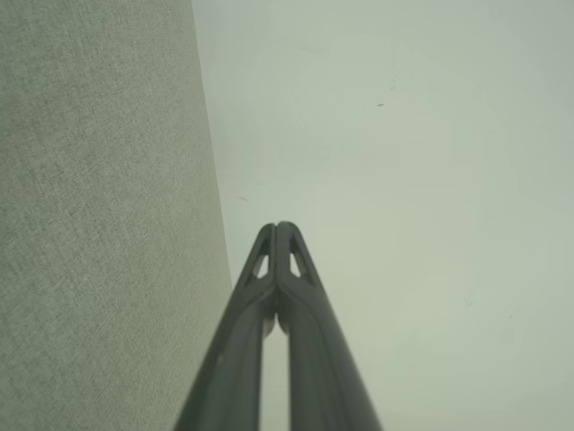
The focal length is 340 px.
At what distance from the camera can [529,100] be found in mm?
502

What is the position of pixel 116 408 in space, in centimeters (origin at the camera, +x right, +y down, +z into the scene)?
(-11.7, 13.3, 22.1)

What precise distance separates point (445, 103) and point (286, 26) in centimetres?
26.9

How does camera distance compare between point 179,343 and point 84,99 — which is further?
point 179,343

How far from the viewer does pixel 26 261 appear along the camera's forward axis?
0.152 m

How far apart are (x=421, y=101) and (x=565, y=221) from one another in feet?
1.056

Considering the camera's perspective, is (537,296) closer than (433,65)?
No

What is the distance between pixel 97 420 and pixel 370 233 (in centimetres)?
49.8

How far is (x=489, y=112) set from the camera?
0.516m

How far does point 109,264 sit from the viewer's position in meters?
0.215

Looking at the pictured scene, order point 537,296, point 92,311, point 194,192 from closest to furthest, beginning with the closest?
point 92,311
point 194,192
point 537,296

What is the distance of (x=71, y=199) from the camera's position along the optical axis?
0.181m

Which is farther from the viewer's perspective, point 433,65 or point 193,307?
point 433,65

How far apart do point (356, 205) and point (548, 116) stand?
1.018 ft

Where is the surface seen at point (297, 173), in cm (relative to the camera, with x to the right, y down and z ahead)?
(2.0, -7.5, 61.8)

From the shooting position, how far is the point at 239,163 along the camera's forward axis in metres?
0.617

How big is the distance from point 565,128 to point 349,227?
1.169 feet

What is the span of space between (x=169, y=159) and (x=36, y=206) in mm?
174

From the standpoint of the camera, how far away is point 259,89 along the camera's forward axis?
55.8cm

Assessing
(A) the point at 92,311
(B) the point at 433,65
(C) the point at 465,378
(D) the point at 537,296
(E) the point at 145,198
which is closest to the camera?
(A) the point at 92,311

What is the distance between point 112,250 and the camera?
219 mm

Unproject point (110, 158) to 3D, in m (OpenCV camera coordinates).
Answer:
(-0.116, -0.038, 0.219)

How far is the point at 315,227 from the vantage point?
642 mm
